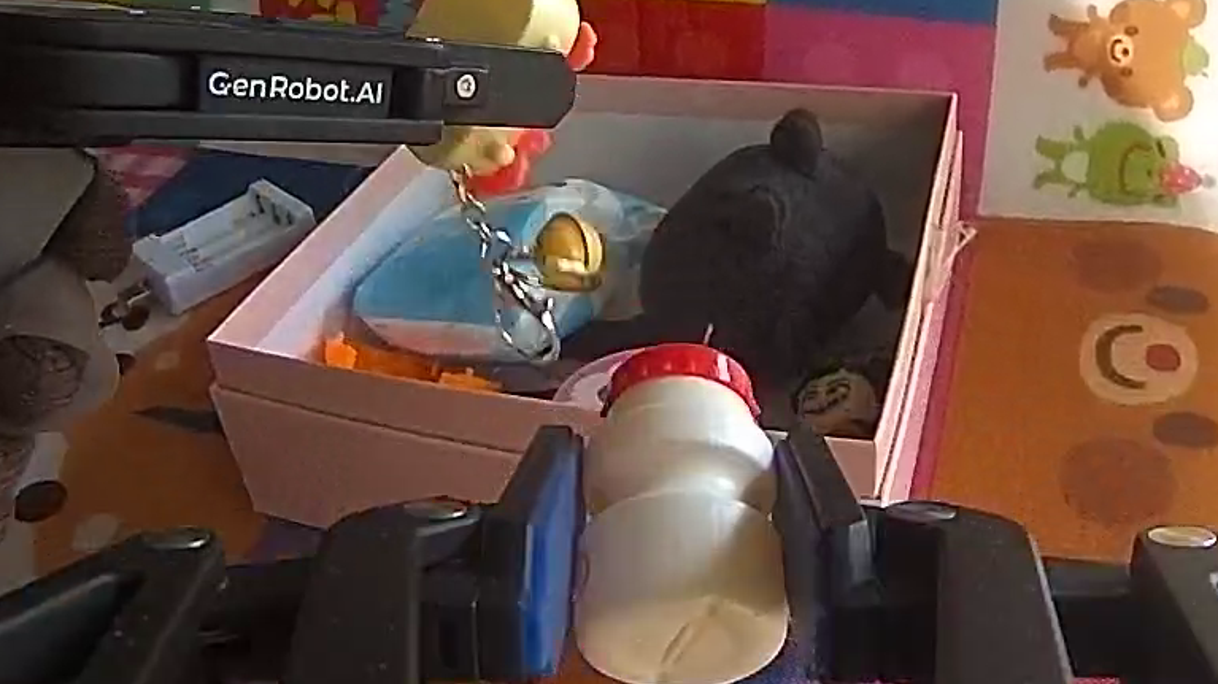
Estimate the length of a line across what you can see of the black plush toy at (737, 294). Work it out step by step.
Actual size ≈ 6.9 cm
Edge pixels: (672, 206), (799, 376)
Size in the image = √((799 − 672)² + (376 − 206)²) = 212 px
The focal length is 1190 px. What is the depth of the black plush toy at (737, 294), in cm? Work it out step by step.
Distance from the camera = focal length × actual size / size in the image = 1190 × 6.9 / 212 = 38.7 cm
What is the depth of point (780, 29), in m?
0.511
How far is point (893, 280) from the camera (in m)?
0.384
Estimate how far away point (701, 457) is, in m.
0.128
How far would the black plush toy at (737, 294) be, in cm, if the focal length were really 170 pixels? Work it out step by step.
Distance from the camera = focal length × actual size / size in the image = 170 × 6.9 / 212 = 5.5 cm
